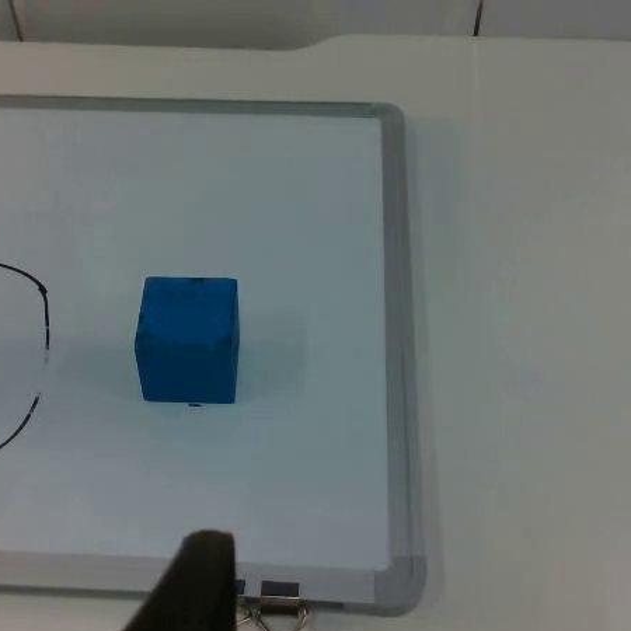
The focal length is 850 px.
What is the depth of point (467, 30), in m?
0.716
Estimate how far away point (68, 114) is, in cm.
64.0
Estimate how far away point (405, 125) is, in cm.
63.1
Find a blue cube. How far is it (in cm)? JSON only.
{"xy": [187, 333], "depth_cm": 42.8}
